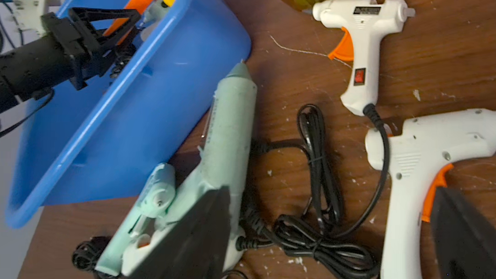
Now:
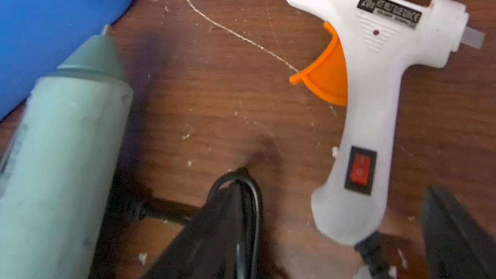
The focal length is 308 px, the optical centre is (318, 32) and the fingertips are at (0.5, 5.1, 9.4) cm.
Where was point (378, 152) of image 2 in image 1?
[366, 68]
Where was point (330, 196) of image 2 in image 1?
[349, 92]
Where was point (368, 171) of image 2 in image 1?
[363, 75]
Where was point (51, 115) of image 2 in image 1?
[226, 92]
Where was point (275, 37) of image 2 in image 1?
[321, 46]
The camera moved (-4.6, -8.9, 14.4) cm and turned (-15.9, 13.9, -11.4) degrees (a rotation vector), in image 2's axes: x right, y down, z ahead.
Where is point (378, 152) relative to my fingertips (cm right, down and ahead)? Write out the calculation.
Same point in image 1: (366, 68)
Lens distortion: small
With the camera's turn undone = (366, 68) rotated by (15.9, -13.9, 11.4) degrees = (291, -17)
Parallax in y = -17 − 152 = -169 px
Pixels from centre = -17 − 32 = -49 px
Depth = (focal length × move down − pixels from centre × move ahead) ÷ parallax = (308 × (-8.9) − (-49) × 14.4) ÷ (-169) = (-2741.2 − (-705.6)) ÷ (-169) = -2035.6 ÷ (-169) = 12.0 cm
Right of the camera ≈ 2.3 cm
Down from the camera ≈ 4.4 cm
From the fingertips = (right, down, depth) − fingertips = (2.3, 4.4, 12.0) − (0.5, 5.1, 9.4) = (1.8, -0.7, 2.6) cm
Between the fingers? no
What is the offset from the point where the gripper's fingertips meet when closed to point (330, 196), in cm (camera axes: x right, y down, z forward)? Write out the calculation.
Same point in image 1: (349, 92)
Lens distortion: small
With the camera's turn undone = (349, 92) rotated by (15.9, -13.9, 11.4) degrees = (270, 3)
Parallax in y = 3 − 196 = -193 px
Pixels from centre = 3 − 32 = -29 px
Depth = (focal length × move down − pixels from centre × move ahead) ÷ parallax = (308 × (-8.9) − (-29) × 14.4) ÷ (-193) = (-2741.2 − (-417.6)) ÷ (-193) = -2323.6 ÷ (-193) = 12.0 cm
Right of the camera ≈ 0.5 cm
Down from the camera ≈ 6.0 cm
From the fingertips = (right, down, depth) − fingertips = (0.5, 6.0, 12.0) − (0.5, 5.1, 9.4) = (0.0, 0.9, 2.6) cm
Between the fingers? no
